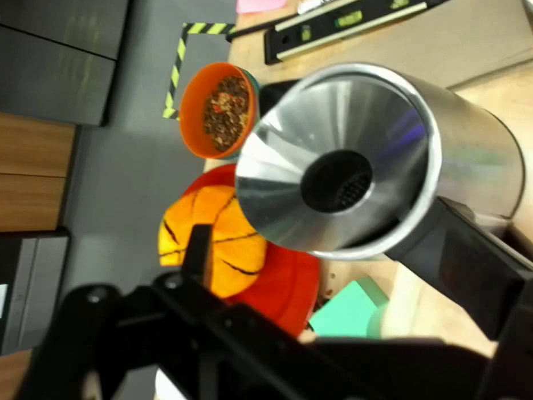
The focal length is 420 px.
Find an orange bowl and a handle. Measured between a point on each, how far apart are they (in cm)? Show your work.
Orange bowl: pixel (194, 115), depth ≈ 55.6 cm
Handle: pixel (462, 263), depth ≈ 14.5 cm
Gap across the image ≈ 19.7 cm
Depth gap = 55.6 − 14.5 = 41.1 cm
Straight-line distance = √(gap across the image² + depth gap²) = √(19.7² + 41.1²) = 45.6 cm
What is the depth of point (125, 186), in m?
2.367
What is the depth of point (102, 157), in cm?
252.3
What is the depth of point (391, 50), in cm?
44.5
